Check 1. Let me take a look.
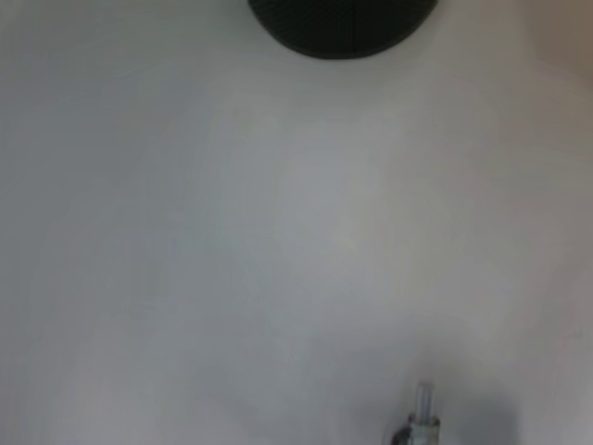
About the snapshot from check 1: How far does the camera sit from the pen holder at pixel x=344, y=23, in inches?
7.1 in

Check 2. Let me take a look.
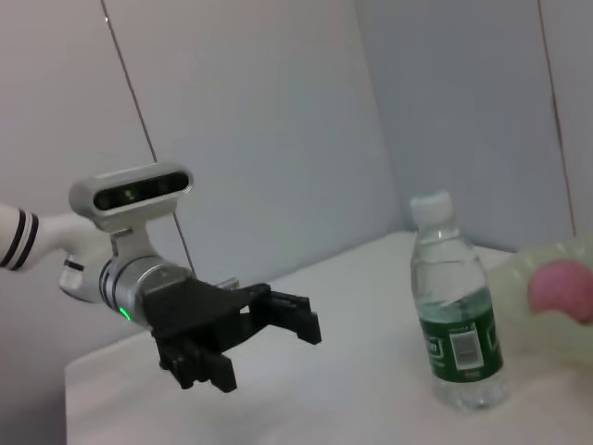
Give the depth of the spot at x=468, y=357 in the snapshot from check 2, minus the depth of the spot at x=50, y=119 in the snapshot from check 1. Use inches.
8.7 in

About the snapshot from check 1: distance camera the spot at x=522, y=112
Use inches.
8.0 in

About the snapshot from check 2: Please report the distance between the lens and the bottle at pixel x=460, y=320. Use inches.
17.3 in

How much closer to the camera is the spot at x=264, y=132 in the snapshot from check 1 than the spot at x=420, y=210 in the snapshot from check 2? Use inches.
8.6 in

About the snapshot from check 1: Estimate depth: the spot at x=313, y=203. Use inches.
8.3 in

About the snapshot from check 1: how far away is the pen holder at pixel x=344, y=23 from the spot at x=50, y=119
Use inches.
4.8 in

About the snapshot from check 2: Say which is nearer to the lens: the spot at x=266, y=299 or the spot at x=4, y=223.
The spot at x=266, y=299

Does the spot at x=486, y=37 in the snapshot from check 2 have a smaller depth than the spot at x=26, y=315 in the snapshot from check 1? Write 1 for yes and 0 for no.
0

